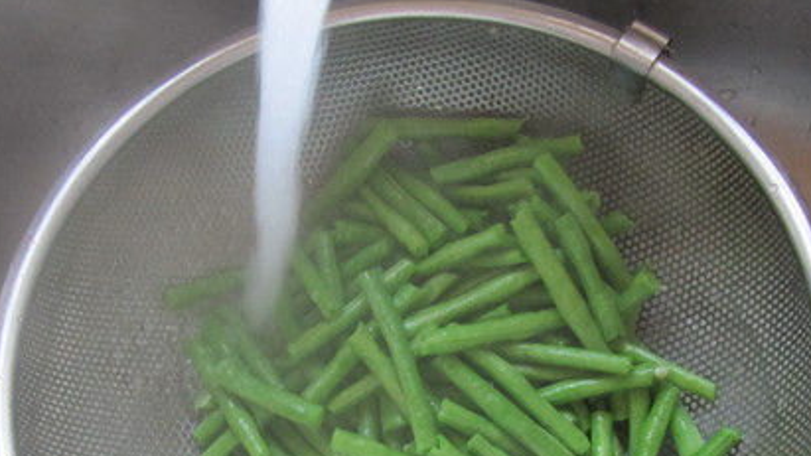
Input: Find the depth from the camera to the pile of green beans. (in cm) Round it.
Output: 46 cm
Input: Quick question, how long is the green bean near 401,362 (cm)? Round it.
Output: 5 cm
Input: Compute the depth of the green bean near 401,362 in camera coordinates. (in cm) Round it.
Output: 44 cm
